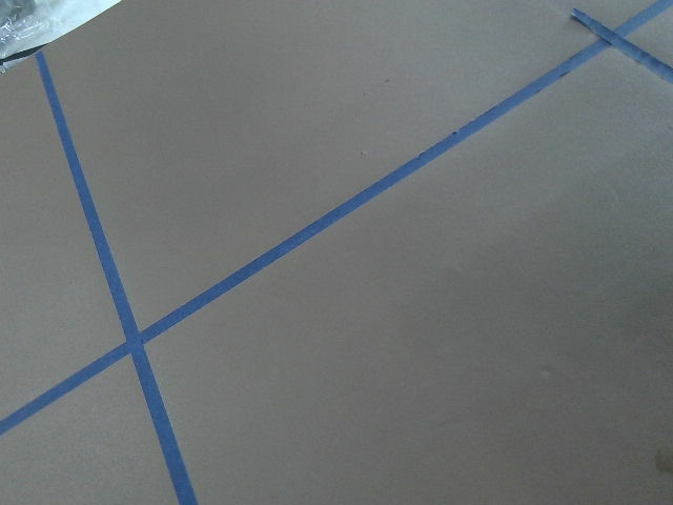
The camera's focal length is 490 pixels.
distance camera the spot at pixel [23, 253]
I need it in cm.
About 40.4cm.
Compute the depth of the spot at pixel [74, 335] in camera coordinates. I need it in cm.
Estimated at 35.4cm.
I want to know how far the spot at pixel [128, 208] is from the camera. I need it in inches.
It's roughly 15.6in from the lens.
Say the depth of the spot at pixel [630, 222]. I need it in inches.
Somewhere near 11.4in.
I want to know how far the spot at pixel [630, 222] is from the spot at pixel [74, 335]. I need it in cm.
I'd say 37.8cm.
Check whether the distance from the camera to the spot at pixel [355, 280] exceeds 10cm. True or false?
True
